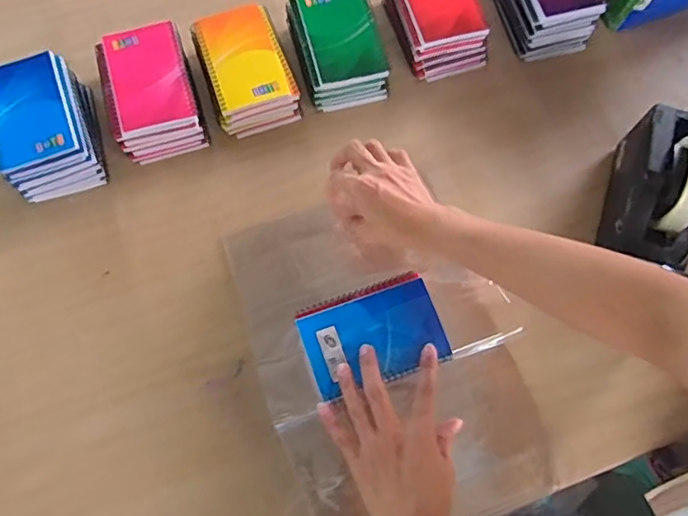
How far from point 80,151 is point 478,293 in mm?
461

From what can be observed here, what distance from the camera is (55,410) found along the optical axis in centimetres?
56.5

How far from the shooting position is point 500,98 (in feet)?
2.32

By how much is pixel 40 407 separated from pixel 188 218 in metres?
0.24

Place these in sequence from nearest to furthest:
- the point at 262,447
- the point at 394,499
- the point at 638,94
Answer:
1. the point at 394,499
2. the point at 262,447
3. the point at 638,94

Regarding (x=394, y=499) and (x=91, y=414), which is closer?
(x=394, y=499)

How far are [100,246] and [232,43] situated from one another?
278 mm

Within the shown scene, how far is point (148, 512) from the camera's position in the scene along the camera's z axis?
1.762ft

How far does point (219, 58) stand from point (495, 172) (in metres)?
0.35

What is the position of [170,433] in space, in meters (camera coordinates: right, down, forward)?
(-0.173, 0.175, 0.561)

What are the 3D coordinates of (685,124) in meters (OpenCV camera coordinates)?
(0.358, -0.140, 0.589)

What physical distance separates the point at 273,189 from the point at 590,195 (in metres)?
0.37

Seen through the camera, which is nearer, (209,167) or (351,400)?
(351,400)

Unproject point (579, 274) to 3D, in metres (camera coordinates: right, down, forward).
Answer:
(0.181, 0.013, 0.432)

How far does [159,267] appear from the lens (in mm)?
616

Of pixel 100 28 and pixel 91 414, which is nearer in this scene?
pixel 91 414

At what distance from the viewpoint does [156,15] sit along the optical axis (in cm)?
72.9

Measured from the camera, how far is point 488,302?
2.042 ft

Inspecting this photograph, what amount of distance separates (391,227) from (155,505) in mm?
349

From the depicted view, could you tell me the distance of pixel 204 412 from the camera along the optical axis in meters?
0.57

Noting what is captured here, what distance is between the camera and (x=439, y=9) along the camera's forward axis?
0.66 metres

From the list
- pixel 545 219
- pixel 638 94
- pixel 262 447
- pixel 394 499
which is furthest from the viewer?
pixel 638 94

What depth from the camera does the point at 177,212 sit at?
0.64m
